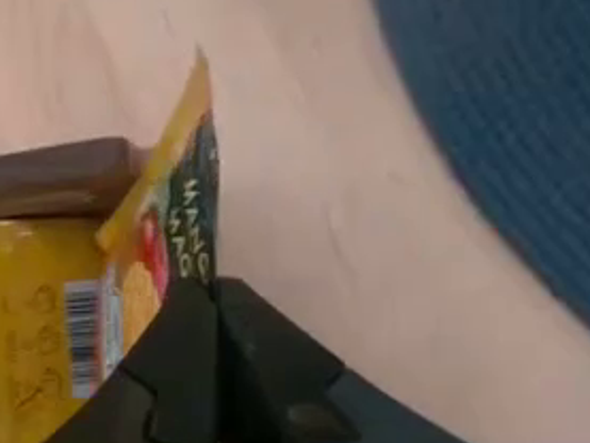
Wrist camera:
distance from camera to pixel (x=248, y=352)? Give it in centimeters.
8.0 cm
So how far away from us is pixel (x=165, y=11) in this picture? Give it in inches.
8.3 in
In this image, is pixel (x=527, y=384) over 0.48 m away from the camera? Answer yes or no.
no
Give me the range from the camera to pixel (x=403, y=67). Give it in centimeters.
20.8 cm
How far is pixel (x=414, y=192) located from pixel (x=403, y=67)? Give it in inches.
1.5 in
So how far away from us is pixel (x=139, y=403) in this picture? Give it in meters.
0.065 m
